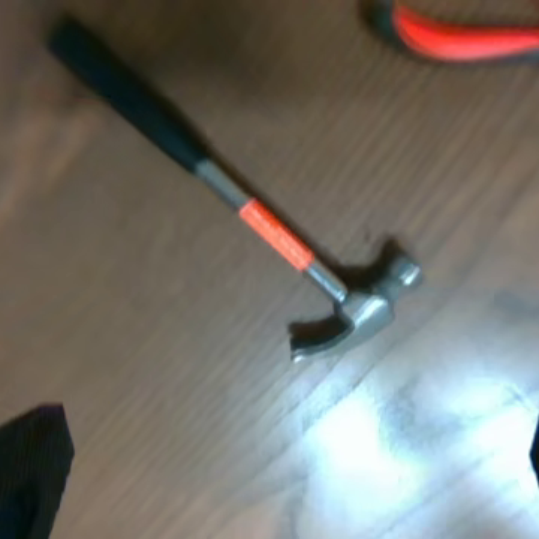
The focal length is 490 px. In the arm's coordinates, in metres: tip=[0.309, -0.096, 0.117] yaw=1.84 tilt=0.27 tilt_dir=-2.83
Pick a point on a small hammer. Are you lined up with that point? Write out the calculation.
Small hammer: pixel (360, 319)
Spot straight below the gripper: (302, 299)
Offset right in the image ≈ 0.026 m
Offset up in the image ≈ -0.008 m
Image right, in the arm's axes = (cos(yaw), sin(yaw)) = (cos(1.84), sin(1.84)) = (-0.266, 0.964)
Image up, in the arm's axes = (-sin(yaw), cos(yaw)) = (-0.964, -0.266)
Move = offset right × image right + offset up × image up = 0.026 × (-0.266, 0.964) + (-0.008) × (-0.964, -0.266) = (0.001, 0.027) m
Target = tip + move = (0.309, -0.096) + (0.001, 0.027) = (0.310, -0.069) m
Length of the move = √(0.001² + 0.027²) = 0.027 m
Lined up (within 0.02 m)? 0.027 ≥ 0.02, so no
